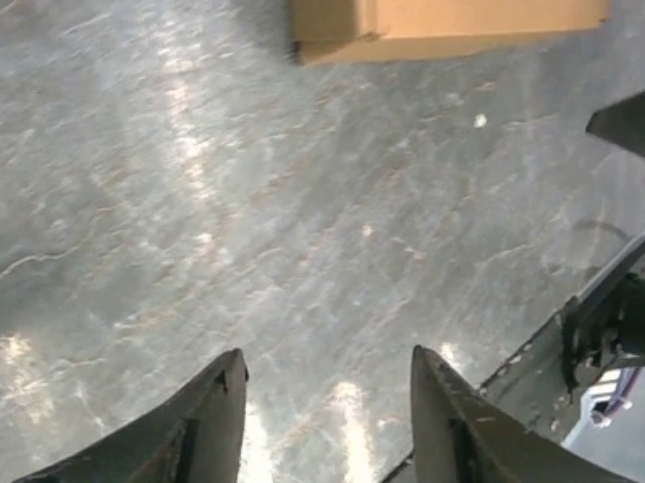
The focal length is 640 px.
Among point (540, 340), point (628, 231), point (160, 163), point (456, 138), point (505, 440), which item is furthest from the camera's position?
point (628, 231)

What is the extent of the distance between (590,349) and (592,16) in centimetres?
24.8

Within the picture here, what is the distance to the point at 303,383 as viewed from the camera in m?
0.241

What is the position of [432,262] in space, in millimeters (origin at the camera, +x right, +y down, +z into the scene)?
(52, 10, 299)

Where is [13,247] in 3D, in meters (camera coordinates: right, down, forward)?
(-0.075, 0.002, 0.154)

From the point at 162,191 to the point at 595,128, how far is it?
9.97 inches

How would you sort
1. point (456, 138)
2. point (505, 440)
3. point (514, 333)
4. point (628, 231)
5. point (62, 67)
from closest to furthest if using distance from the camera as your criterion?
point (505, 440) → point (62, 67) → point (456, 138) → point (514, 333) → point (628, 231)

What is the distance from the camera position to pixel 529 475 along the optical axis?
74mm

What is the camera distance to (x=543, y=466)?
0.255 feet

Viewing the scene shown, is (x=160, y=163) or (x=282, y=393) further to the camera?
(x=282, y=393)

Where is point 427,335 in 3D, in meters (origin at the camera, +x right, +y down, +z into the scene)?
(0.051, 0.046, 0.305)

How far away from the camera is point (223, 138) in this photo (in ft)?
0.646

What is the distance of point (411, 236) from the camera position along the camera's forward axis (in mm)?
283

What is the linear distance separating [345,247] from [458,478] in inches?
6.36

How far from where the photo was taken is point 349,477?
27.3 cm

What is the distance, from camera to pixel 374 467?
0.287m

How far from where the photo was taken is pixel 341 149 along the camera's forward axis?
0.239m

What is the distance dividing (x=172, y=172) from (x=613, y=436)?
0.554 metres

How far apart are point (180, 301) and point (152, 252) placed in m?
0.018

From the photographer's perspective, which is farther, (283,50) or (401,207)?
(401,207)

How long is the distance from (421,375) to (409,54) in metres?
0.156

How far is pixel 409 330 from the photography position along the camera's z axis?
11.52 inches

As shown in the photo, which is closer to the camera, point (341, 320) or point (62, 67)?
point (62, 67)
